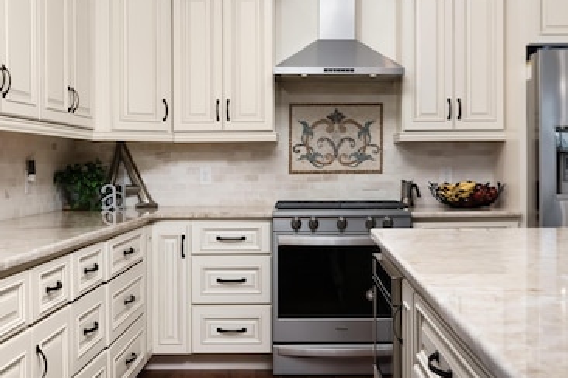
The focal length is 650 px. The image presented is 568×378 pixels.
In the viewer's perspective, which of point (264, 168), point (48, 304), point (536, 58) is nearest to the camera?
point (48, 304)

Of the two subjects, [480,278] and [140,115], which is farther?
[140,115]

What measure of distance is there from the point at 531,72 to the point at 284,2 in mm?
1559

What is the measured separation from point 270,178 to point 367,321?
1.16 metres

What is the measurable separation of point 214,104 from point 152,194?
2.55 feet

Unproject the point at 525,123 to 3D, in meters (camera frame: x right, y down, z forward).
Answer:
(1.33, -0.37, 3.73)

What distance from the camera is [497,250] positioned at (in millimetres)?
1931

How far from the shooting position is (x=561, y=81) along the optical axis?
354cm

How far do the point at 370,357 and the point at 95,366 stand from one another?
5.30 ft

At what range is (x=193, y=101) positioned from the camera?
3849 mm

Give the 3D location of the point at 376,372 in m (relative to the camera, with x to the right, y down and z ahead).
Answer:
(0.37, 0.74, 2.68)

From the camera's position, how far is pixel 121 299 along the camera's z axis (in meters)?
3.00

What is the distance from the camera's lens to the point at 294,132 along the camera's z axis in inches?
168

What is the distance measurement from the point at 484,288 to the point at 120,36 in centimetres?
272

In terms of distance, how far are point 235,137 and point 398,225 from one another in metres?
1.09

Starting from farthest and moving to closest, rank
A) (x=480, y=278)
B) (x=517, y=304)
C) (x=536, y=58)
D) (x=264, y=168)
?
(x=264, y=168), (x=536, y=58), (x=480, y=278), (x=517, y=304)

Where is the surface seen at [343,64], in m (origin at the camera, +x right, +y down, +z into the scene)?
(0.35, -0.75, 3.89)

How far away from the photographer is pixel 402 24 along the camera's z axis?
4.02 metres

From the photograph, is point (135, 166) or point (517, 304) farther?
point (135, 166)

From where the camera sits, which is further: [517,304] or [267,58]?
[267,58]

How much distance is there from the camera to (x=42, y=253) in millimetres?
2001

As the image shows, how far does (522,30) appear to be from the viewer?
3.73 meters

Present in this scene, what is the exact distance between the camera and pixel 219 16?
12.5 ft
